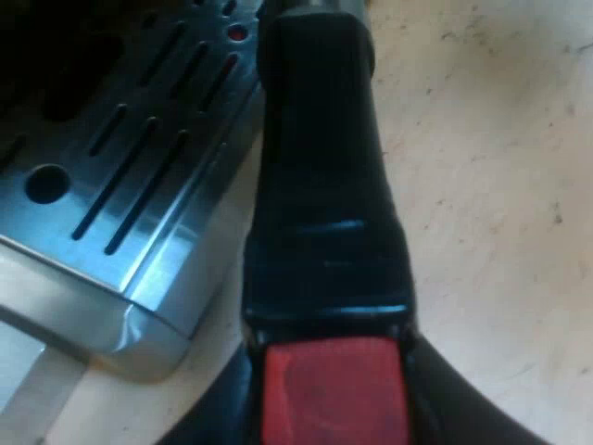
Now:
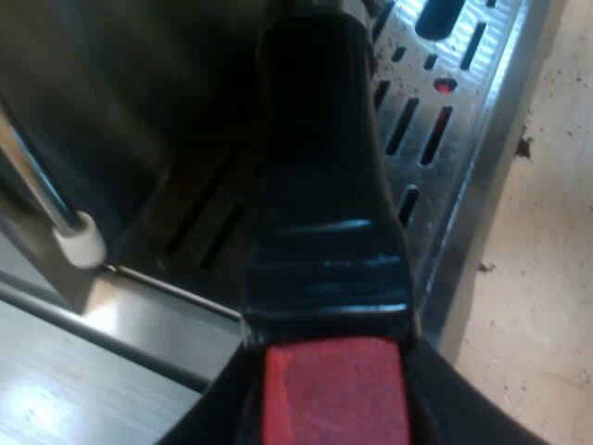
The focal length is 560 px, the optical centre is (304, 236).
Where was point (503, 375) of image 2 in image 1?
hidden
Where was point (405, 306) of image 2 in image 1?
on the gripper
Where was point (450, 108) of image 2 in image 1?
[236, 56]
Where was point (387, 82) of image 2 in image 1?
[185, 26]
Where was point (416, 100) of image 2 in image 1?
[208, 46]
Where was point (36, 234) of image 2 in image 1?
out of view
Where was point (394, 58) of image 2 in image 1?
[196, 1]
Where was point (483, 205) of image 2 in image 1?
[247, 152]
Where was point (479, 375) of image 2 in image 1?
hidden
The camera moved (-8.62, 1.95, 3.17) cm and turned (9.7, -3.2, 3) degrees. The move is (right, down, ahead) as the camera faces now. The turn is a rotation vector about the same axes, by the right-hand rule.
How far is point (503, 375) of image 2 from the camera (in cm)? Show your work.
Match in image 1: hidden, so can't triangulate
Estimated depth ≈ 24.6 cm
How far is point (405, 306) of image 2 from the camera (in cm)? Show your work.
Match in image 1: it moves with the camera, so can't triangulate
Estimated depth ≈ 8.5 cm
